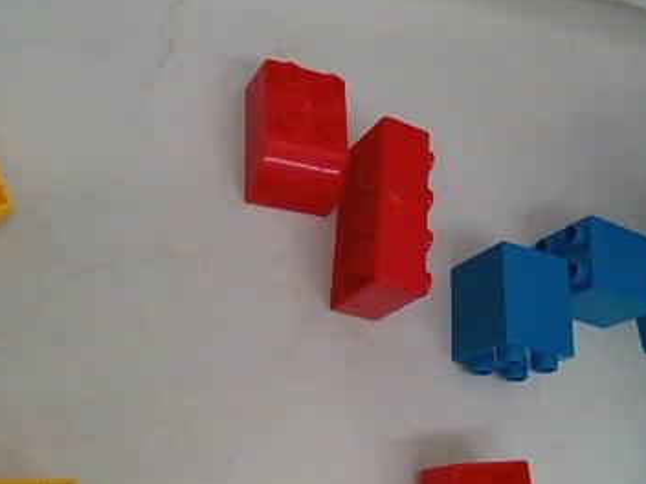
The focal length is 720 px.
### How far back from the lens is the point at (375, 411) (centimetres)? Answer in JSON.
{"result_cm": 24.5}

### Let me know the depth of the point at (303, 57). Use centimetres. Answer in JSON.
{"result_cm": 28.8}

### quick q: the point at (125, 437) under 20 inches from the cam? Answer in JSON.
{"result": true}

